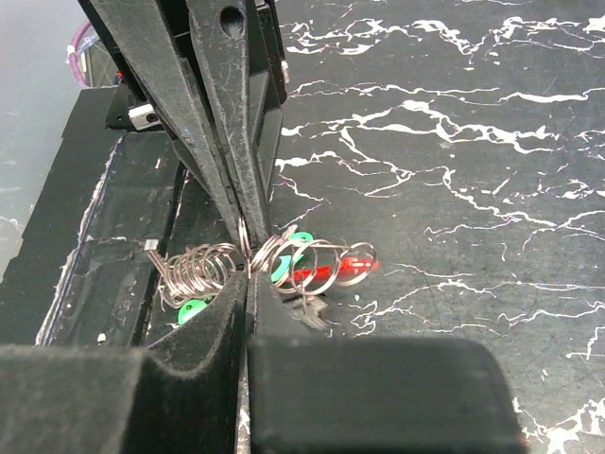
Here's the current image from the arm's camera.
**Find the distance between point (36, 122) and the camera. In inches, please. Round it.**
around 15 inches

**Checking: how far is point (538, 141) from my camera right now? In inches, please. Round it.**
around 13 inches

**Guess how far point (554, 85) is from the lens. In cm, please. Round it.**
around 35 centimeters

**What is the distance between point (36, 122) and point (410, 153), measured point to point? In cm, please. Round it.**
around 35 centimeters

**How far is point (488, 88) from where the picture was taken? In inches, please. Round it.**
around 14 inches

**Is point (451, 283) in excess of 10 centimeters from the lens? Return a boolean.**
true

